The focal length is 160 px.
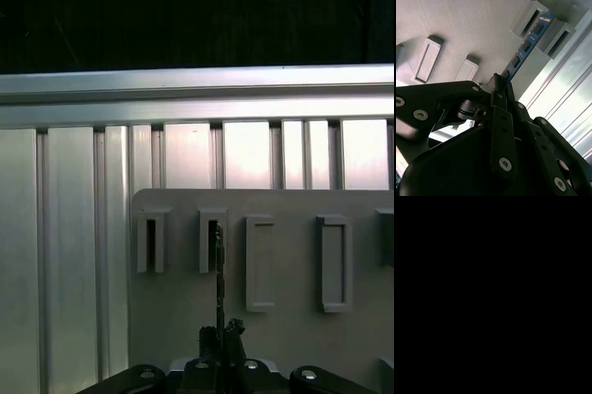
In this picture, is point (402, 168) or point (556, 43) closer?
point (402, 168)

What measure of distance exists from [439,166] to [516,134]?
0.193ft

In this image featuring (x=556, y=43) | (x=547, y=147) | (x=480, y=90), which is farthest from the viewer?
(x=556, y=43)

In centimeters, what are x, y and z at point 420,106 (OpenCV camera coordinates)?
(-3.6, 0.4, 7.9)

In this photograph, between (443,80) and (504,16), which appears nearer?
(504,16)

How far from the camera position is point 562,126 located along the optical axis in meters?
0.26

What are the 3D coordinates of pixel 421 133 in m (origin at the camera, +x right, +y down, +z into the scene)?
(-0.032, 0.016, 0.070)

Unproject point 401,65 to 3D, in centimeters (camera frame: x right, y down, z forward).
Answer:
(-11.4, -4.1, 19.4)

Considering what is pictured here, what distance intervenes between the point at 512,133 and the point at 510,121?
0.033ft

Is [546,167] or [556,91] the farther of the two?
[556,91]

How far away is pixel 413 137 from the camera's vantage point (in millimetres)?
69

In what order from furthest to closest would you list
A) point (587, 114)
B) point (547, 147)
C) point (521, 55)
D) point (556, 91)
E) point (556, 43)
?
point (587, 114) → point (556, 91) → point (556, 43) → point (521, 55) → point (547, 147)

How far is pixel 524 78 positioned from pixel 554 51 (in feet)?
0.17

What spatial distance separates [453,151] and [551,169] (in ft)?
0.15

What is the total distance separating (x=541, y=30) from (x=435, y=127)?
0.11 meters

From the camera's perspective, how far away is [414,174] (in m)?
0.05

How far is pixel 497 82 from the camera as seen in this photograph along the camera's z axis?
15.0 centimetres

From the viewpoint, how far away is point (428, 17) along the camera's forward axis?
6.62 inches

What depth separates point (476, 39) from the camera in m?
0.18

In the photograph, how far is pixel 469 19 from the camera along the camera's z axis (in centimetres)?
17.1

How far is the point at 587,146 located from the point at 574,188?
0.779 ft

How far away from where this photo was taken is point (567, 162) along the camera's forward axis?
10.0cm

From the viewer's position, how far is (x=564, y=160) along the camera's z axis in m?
0.10
